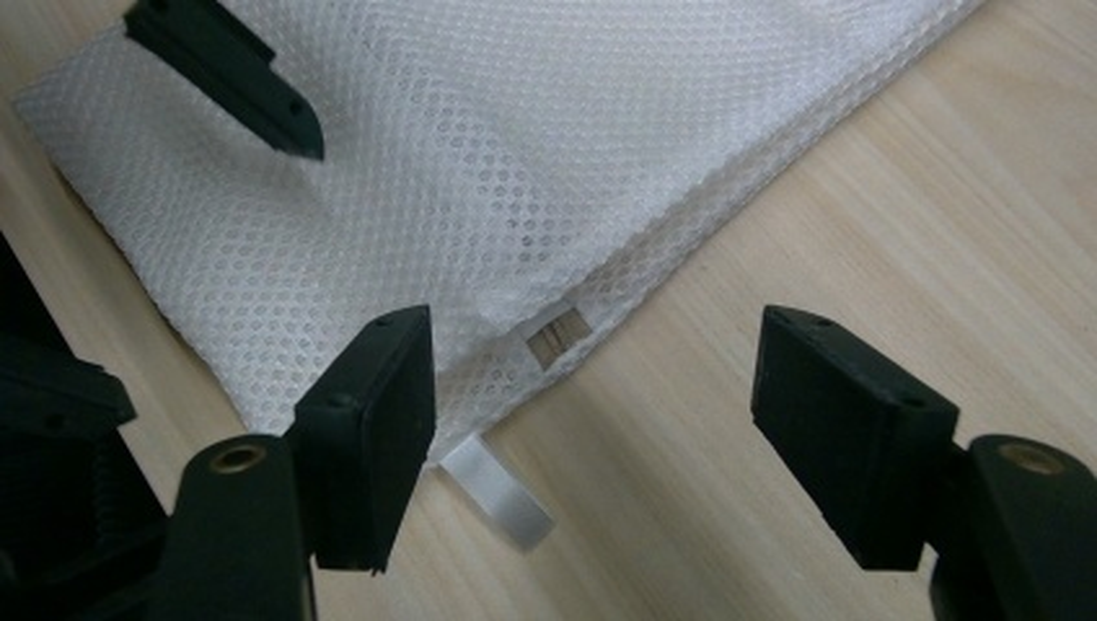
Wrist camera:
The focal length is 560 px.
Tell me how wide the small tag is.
roughly 1.1 centimeters
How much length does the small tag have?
roughly 3.0 centimeters
